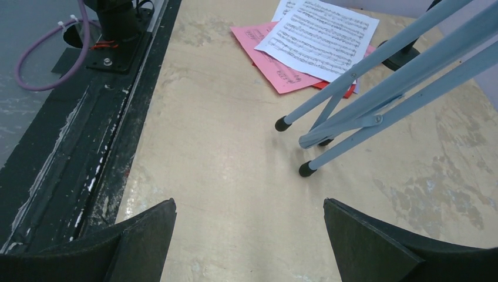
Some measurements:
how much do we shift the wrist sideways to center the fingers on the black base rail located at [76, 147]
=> Just about 0.243 m left.
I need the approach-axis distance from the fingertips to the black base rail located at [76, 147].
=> Approx. 0.178 m.
